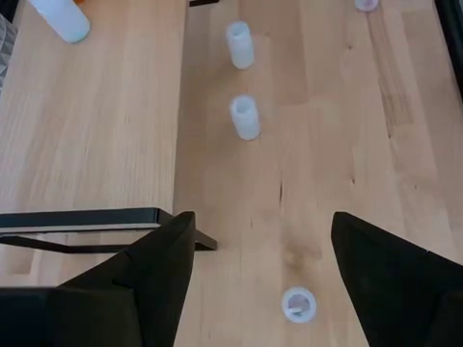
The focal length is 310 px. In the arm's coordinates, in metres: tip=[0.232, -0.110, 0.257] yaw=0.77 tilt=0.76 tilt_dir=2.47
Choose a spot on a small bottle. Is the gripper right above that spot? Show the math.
Small bottle: pixel (238, 32)
Going straight down, the gripper lands at: (273, 284)
Error right in the picture ≈ -0.030 m
Error up in the picture ≈ 0.305 m
Picture right, in the arm's axes = (cos(yaw), sin(yaw)) = (cos(0.77), sin(0.77)) = (0.718, 0.696)
Picture up, in the arm's axes = (-sin(yaw), cos(yaw)) = (-0.696, 0.718)
Move = error right * picture right + error up * picture up = -0.030 * (0.718, 0.696) + 0.305 * (-0.696, 0.718) = (-0.234, 0.198) m
Target = tip + move = (0.232, -0.110) + (-0.234, 0.198) = (-0.002, 0.088) m
Distance to move = sqrt((-0.234)^2 + 0.198^2) = 0.307 m
Lined up (within 0.02 m)? 0.307 >= 0.02, so no
